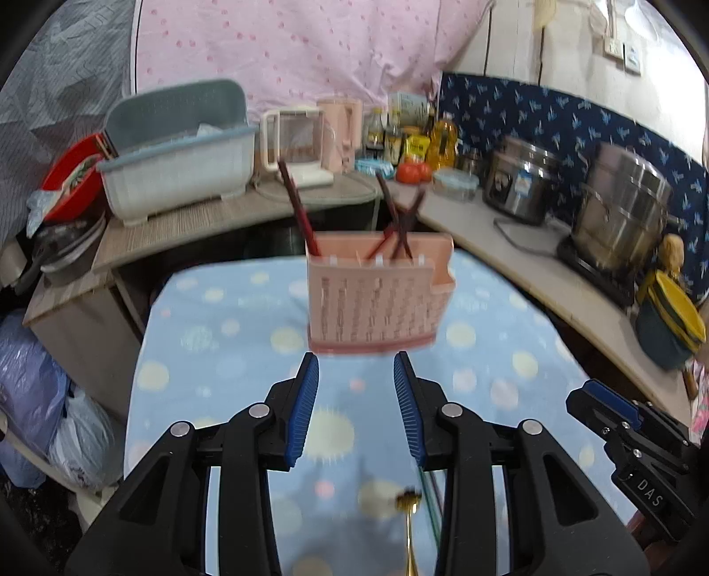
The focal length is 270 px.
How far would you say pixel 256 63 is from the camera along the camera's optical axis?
0.596 metres

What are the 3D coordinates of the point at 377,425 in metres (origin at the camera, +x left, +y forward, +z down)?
(-0.026, 0.283, 0.157)

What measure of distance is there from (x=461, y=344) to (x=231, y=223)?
495 mm

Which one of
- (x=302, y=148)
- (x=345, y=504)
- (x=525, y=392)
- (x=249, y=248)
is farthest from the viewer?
(x=302, y=148)

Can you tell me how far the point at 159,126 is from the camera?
0.526m

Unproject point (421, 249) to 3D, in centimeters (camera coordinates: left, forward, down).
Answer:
(-8.8, 35.5, -5.1)

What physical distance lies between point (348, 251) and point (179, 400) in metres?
0.288

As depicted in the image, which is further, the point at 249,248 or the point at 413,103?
the point at 413,103

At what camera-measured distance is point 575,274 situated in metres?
0.558

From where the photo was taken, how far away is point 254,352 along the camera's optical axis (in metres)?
0.346

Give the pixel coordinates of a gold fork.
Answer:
(409, 522)

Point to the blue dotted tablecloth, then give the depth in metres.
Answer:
(221, 336), 0.358 metres

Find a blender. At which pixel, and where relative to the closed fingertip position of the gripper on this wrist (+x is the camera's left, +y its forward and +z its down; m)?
[297, 146], offset (0.209, 0.744, -0.541)

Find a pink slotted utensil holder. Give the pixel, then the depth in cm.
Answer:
(377, 297), 31.0 cm

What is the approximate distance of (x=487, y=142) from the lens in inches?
39.71

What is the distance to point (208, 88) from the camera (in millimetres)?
499

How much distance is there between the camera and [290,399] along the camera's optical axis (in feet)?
0.280

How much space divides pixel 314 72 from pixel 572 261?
1.004 m

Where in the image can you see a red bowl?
(71, 177)

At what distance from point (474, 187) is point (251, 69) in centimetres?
81.6

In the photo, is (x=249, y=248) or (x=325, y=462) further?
(x=249, y=248)

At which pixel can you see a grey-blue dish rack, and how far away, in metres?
(177, 160), 0.450 metres

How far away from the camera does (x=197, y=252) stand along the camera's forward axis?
57.5cm
